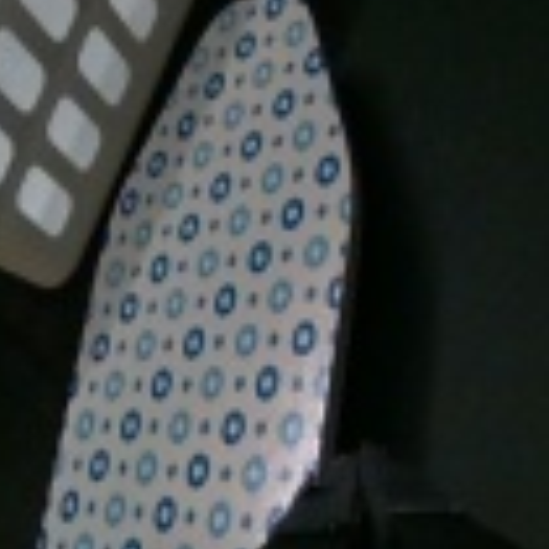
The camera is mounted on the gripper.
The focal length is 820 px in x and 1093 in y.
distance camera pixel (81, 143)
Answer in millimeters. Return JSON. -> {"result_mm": 348}
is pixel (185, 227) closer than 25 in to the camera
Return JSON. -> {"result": true}
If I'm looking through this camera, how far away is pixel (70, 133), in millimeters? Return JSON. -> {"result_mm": 347}
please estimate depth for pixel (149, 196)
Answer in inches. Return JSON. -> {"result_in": 12.9}
